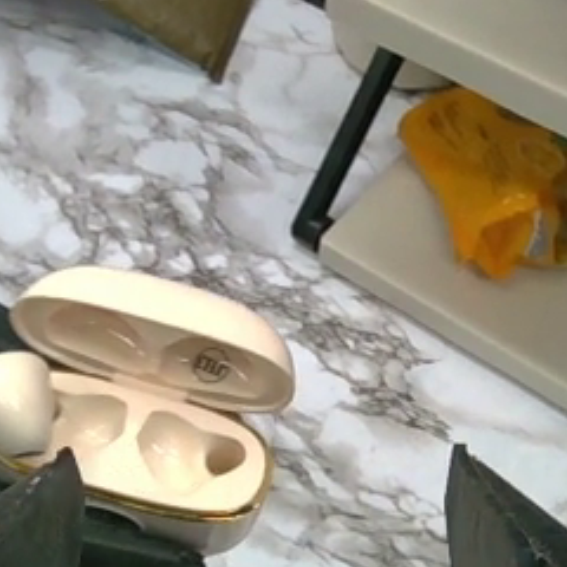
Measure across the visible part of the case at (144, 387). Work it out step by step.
True size ≈ 4.2 cm
Opposite edges: (100, 507), (183, 285)
Apparent size = √((183 − 100)² + (507 − 285)²) = 237 px
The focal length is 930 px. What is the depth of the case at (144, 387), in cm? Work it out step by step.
Distance = focal length × true size / apparent size = 930 × 4.2 / 237 = 16.5 cm
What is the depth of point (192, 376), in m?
0.174
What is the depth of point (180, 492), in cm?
16.6
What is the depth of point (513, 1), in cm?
43.4
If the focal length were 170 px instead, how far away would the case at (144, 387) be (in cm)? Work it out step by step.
Distance = focal length × true size / apparent size = 170 × 4.2 / 237 = 3.0 cm
